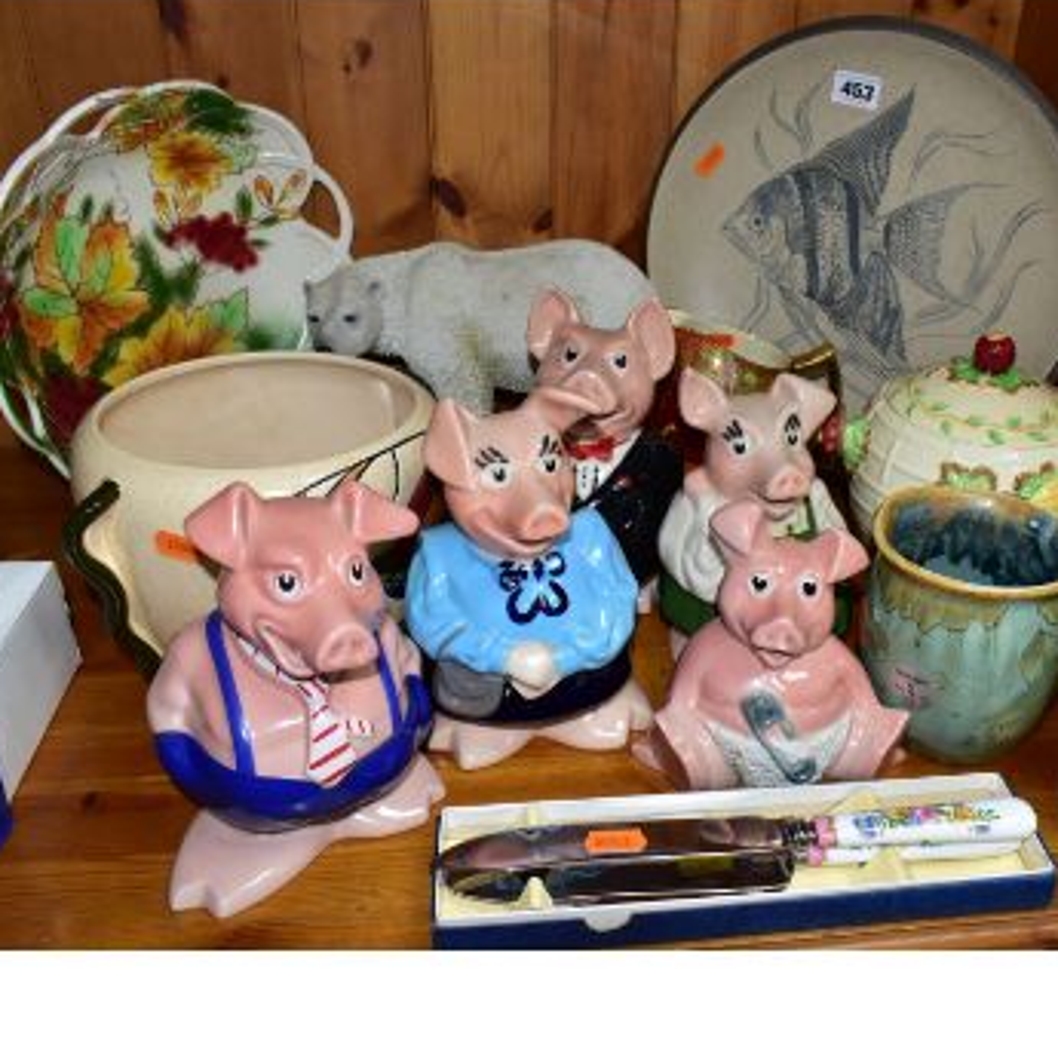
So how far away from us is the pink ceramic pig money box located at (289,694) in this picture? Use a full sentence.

Relative to the camera, the pink ceramic pig money box located at (289,694) sits at a depth of 80.6 centimetres.

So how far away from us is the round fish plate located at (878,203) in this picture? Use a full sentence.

Relative to the camera, the round fish plate located at (878,203) sits at a depth of 107.4 centimetres.

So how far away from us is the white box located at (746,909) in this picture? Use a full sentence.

Relative to the camera, the white box located at (746,909) sits at a depth of 81.4 centimetres.

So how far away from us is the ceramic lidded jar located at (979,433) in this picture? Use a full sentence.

Relative to the camera, the ceramic lidded jar located at (979,433) sits at a depth of 93.6 centimetres.

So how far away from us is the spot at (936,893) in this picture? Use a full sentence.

Relative to the camera, the spot at (936,893) sits at a depth of 82.8 centimetres.

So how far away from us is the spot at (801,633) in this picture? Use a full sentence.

Relative to the camera, the spot at (801,633) sits at a depth of 83.0 centimetres.

